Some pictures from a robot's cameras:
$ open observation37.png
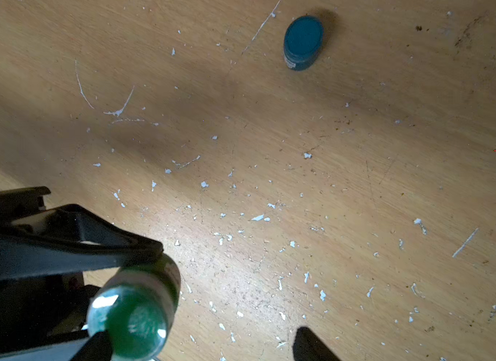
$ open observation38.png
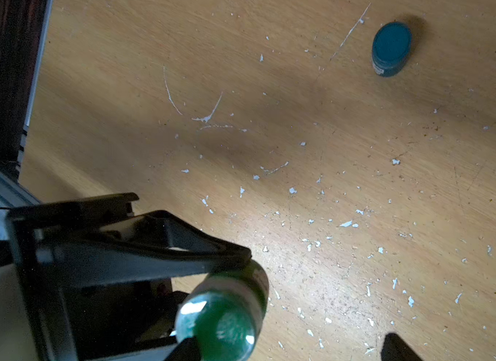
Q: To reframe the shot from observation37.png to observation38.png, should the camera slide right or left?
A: Left
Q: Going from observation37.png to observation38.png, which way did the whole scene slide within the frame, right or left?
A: Right
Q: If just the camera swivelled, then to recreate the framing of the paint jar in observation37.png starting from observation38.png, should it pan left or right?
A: Right
